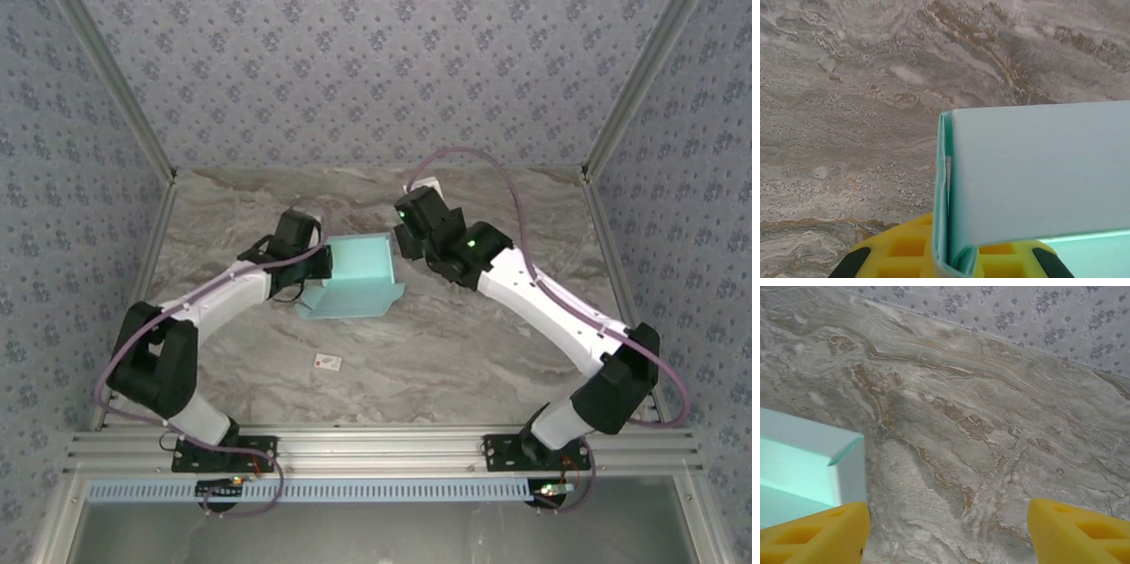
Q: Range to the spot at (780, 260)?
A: Approx. 6.4 inches.
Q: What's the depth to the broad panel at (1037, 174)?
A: Approx. 2.8 inches.
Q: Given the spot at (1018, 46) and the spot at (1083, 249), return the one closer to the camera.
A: The spot at (1083, 249).
